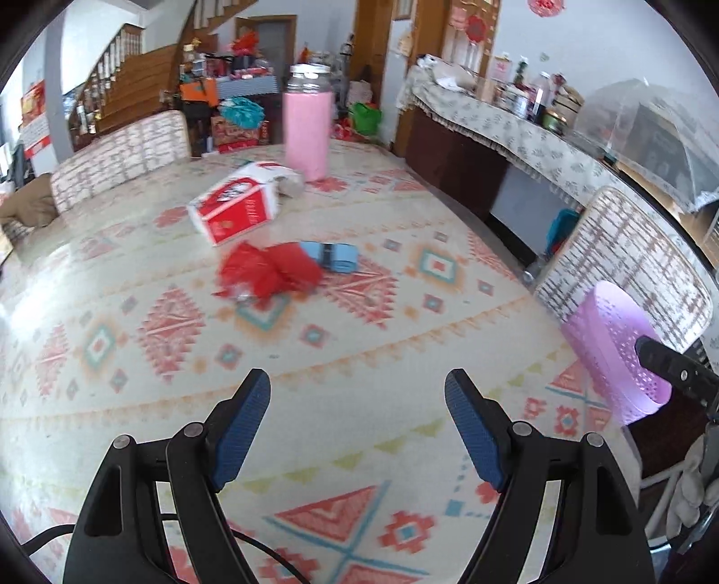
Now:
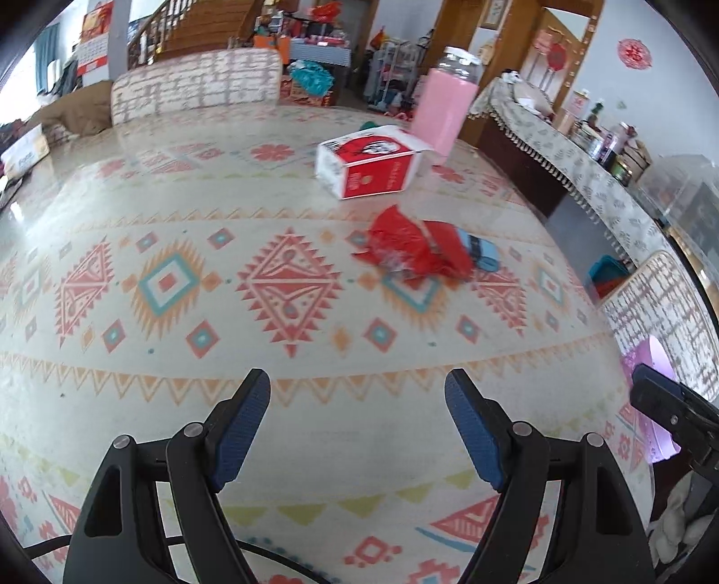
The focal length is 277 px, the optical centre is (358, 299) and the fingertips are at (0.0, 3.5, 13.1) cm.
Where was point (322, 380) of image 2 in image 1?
[187, 398]
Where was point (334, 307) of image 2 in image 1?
[196, 341]
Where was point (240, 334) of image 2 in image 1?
[139, 373]
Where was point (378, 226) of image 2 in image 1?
[227, 265]
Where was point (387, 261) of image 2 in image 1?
[233, 293]
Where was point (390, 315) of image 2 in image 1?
[238, 339]
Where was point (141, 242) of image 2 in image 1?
[82, 319]
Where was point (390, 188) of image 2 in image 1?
[255, 221]
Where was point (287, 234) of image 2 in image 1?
[170, 290]
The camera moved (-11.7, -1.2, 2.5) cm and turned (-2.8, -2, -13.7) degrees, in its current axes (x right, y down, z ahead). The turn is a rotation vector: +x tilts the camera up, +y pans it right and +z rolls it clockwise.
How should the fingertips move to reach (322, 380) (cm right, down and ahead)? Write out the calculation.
Same point in image 1: (187, 398)
Lens distortion: too large to triangulate
Estimated depth ~ 15.4 cm
Right of the camera ~ -2.1 cm
Down from the camera ~ 4.7 cm
From the fingertips = (right, down, depth) - fingertips = (-2.1, 4.7, 15.4) - (0.0, 3.5, 13.1) = (-2.1, 1.2, 2.3) cm
Between the fingers? no
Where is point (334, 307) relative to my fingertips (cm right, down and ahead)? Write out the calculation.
Same point in image 1: (196, 341)
Lens distortion: too large to triangulate
Estimated depth ~ 18.6 cm
Right of the camera = (x - centre x) * depth / focal length = (334 - 358) * 18.6 / 277 = -1.6 cm
Down from the camera = (y - centre y) * depth / focal length = (307 - 299) * 18.6 / 277 = 0.5 cm
From the fingertips = (right, down, depth) - fingertips = (-1.6, 0.5, 18.6) - (0.0, 3.5, 13.1) = (-1.6, -3.0, 5.5) cm
Between the fingers? no
